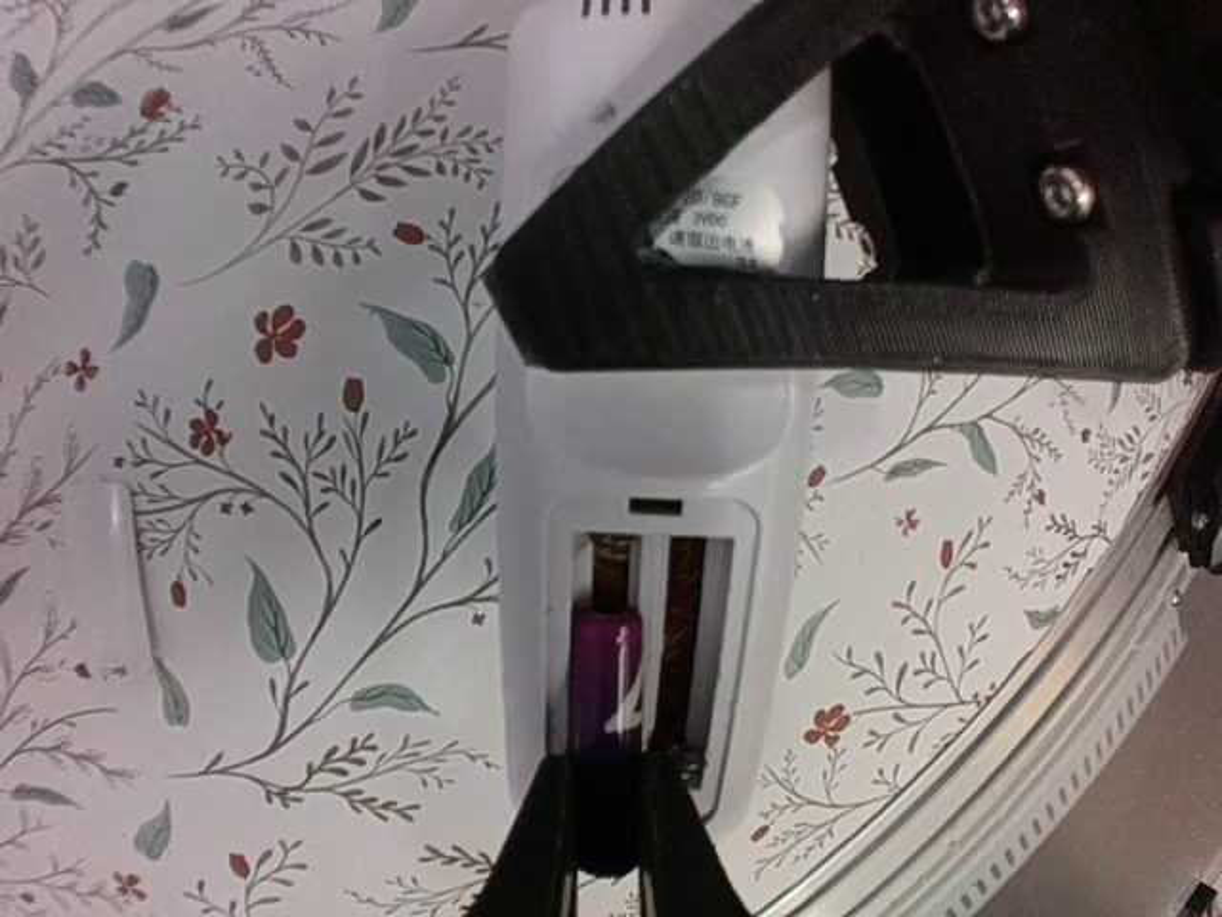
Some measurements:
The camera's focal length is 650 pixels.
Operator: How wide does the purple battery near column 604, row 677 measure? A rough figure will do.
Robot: 1 cm.
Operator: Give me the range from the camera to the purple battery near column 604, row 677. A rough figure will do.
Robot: 9 cm.
